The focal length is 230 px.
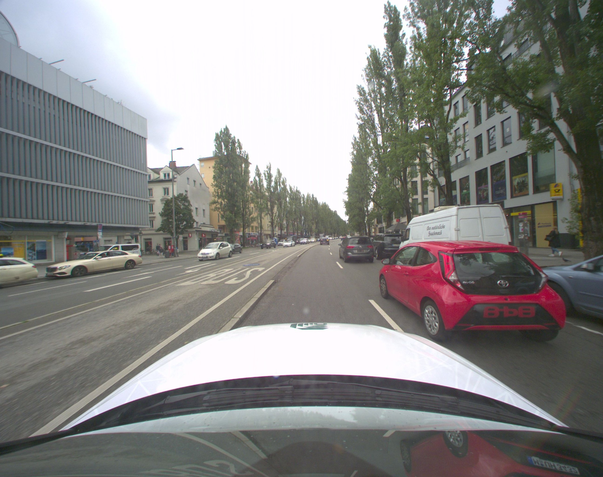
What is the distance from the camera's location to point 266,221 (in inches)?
3051

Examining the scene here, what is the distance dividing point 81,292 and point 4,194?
79.4 feet

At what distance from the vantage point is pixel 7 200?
66.6ft

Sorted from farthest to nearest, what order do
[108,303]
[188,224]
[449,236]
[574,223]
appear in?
[188,224] → [574,223] → [449,236] → [108,303]

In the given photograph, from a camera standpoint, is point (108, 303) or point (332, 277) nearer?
point (108, 303)

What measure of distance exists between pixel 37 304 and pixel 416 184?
117 ft

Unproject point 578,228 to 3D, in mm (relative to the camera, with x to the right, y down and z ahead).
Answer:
(10010, -310, 8286)

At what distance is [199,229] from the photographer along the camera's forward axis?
48208 millimetres

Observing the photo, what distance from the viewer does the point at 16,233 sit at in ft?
72.1

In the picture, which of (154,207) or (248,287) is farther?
(154,207)

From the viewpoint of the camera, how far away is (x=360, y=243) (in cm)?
1310

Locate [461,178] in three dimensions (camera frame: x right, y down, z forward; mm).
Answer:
(18429, -6828, 26739)

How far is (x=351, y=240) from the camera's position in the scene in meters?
13.3

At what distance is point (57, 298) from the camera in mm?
7245

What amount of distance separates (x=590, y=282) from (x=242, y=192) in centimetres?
5261

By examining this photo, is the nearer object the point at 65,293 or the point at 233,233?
the point at 65,293

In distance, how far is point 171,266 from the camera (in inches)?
657

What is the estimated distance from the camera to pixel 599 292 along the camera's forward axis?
142 inches

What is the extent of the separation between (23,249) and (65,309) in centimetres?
2859

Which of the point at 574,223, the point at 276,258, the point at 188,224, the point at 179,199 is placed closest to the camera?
the point at 574,223

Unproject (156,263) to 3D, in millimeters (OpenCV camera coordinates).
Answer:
(-13271, 2339, 20079)

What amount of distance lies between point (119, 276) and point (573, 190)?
21.0 metres

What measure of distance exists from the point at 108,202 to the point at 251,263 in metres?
27.2
